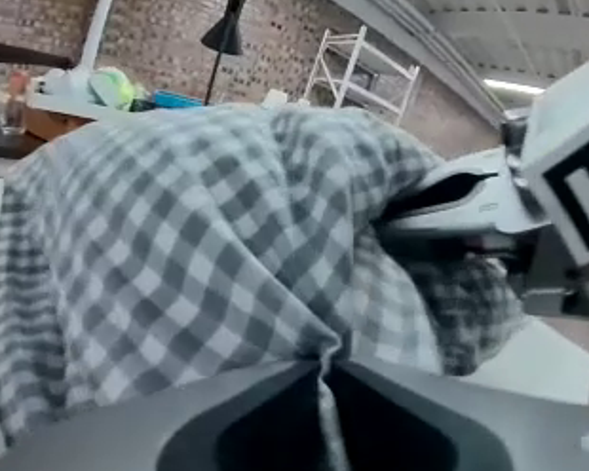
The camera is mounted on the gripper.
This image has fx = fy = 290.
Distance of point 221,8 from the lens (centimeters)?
Point 221,8 sits about 221.4 centimeters away.

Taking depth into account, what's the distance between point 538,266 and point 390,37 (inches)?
Best guess: 160.3 inches.

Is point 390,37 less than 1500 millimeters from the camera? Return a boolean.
false

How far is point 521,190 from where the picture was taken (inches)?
I'd estimate 5.2 inches.

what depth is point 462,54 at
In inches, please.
Depth: 145.0 inches.

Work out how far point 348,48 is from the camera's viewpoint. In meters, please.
About 2.634 meters from the camera.

